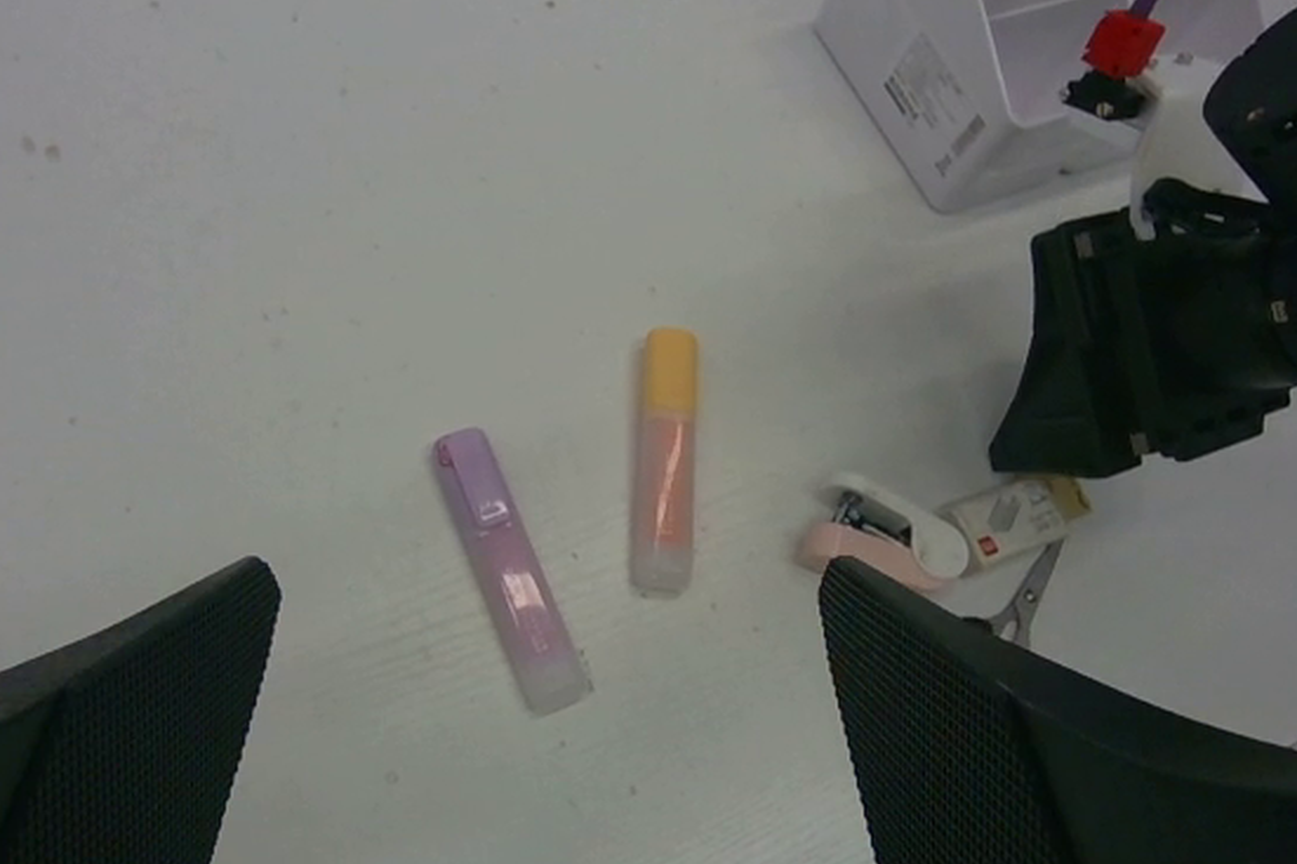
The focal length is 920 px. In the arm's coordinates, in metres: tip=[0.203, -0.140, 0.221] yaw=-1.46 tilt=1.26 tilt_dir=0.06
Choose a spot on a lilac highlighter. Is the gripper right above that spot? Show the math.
Lilac highlighter: pixel (549, 667)
Where the gripper would land: (459, 763)
Error right in the picture ≈ 0.032 m
Error up in the picture ≈ 0.036 m
Picture right, in the arm's axes = (cos(yaw), sin(yaw)) = (cos(-1.46), sin(-1.46)) = (0.111, -0.994)
Picture up, in the arm's axes = (-sin(yaw), cos(yaw)) = (0.994, 0.111)
Move = error right * picture right + error up * picture up = 0.032 * (0.111, -0.994) + 0.036 * (0.994, 0.111) = (0.039, -0.028) m
Goal = tip + move = (0.203, -0.140) + (0.039, -0.028) = (0.242, -0.168) m
Distance to move = sqrt(0.039^2 + (-0.028)^2) = 0.048 m
Lined up (within 0.02 m)? 0.048 >= 0.02, so no
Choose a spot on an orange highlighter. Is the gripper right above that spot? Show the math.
Orange highlighter: pixel (669, 403)
Where the gripper would land: (459, 763)
Error right in the picture ≈ 0.081 m
Error up in the picture ≈ 0.149 m
Picture right, in the arm's axes = (cos(yaw), sin(yaw)) = (cos(-1.46), sin(-1.46)) = (0.111, -0.994)
Picture up, in the arm's axes = (-sin(yaw), cos(yaw)) = (0.994, 0.111)
Move = error right * picture right + error up * picture up = 0.081 * (0.111, -0.994) + 0.149 * (0.994, 0.111) = (0.157, -0.064) m
Goal = tip + move = (0.203, -0.140) + (0.157, -0.064) = (0.360, -0.204) m
Distance to move = sqrt(0.157^2 + (-0.064)^2) = 0.170 m
Lined up (within 0.02 m)? 0.170 >= 0.02, so no
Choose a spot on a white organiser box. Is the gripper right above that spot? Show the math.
White organiser box: pixel (961, 12)
Where the gripper would land: (459, 763)
Error right in the picture ≈ 0.209 m
Error up in the picture ≈ 0.331 m
Picture right, in the arm's axes = (cos(yaw), sin(yaw)) = (cos(-1.46), sin(-1.46)) = (0.111, -0.994)
Picture up, in the arm's axes = (-sin(yaw), cos(yaw)) = (0.994, 0.111)
Move = error right * picture right + error up * picture up = 0.209 * (0.111, -0.994) + 0.331 * (0.994, 0.111) = (0.352, -0.171) m
Goal = tip + move = (0.203, -0.140) + (0.352, -0.171) = (0.555, -0.311) m
Distance to move = sqrt(0.352^2 + (-0.171)^2) = 0.391 m
Lined up (within 0.02 m)? 0.391 >= 0.02, so no
